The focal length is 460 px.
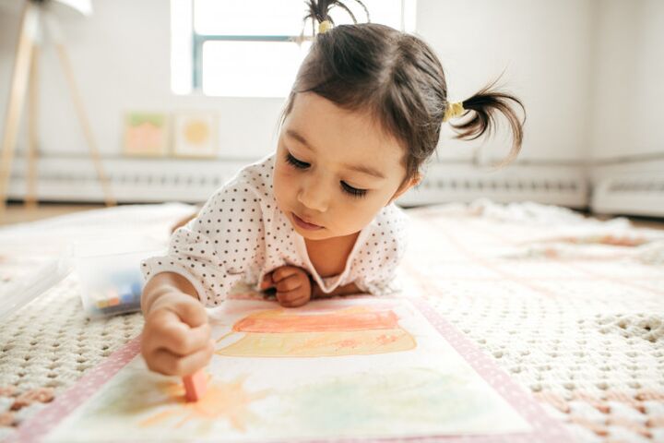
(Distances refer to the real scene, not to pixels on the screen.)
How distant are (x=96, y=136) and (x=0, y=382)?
2.54m

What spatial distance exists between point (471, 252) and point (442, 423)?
36.2 inches

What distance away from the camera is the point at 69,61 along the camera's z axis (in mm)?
2609

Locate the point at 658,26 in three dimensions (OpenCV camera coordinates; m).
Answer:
(1.46, -0.87, 2.07)

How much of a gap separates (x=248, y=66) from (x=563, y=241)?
211cm

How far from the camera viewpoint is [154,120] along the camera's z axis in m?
2.63

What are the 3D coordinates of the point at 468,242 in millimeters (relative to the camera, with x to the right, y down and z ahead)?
(405, 61, 1371)

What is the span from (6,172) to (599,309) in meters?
2.30

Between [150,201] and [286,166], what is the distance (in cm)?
233

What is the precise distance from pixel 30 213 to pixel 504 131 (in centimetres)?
217

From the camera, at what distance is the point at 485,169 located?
2.61 m

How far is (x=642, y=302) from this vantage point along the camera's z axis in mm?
682

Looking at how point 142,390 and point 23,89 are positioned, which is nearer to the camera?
point 142,390

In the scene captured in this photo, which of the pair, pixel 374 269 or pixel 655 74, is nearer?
pixel 374 269

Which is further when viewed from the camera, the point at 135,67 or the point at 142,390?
the point at 135,67

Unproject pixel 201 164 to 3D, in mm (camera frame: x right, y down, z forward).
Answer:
(-744, -324, 2646)

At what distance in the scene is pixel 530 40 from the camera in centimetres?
262

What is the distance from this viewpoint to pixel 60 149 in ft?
8.59

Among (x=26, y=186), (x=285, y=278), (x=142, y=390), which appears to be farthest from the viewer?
(x=26, y=186)

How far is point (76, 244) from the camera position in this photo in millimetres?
688

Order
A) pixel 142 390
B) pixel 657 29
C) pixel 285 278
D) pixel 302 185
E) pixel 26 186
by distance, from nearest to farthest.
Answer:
1. pixel 142 390
2. pixel 302 185
3. pixel 285 278
4. pixel 657 29
5. pixel 26 186

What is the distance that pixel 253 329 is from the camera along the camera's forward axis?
533 millimetres

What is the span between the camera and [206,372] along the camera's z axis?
0.41 meters
